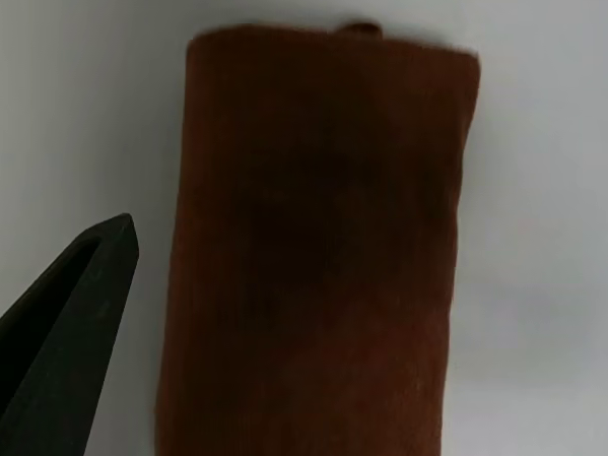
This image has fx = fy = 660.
Would the roll @ (313, 301) be more than 300 mm from the camera in this shot?
(A) No (B) Yes
=> (A)
Tell me: the spot at pixel (520, 280) or the spot at pixel (470, 68), which is nearer the camera?
(A) the spot at pixel (520, 280) (B) the spot at pixel (470, 68)
=> (B)
Say whether the spot at pixel (443, 73) sits closer to the lens than the spot at pixel (485, 247) does.
(A) Yes (B) No
=> (A)
Okay, the spot at pixel (218, 157) versus the spot at pixel (136, 314): which one's closer to the camera?
(A) the spot at pixel (136, 314) (B) the spot at pixel (218, 157)
=> (B)
Between the roll @ (313, 301) and the spot at pixel (485, 247), how far is it?
(A) 79 mm (B) 139 mm
=> (A)
Would the spot at pixel (308, 108) be more than 80 mm from the camera in this shot?
(A) Yes (B) No
=> (A)
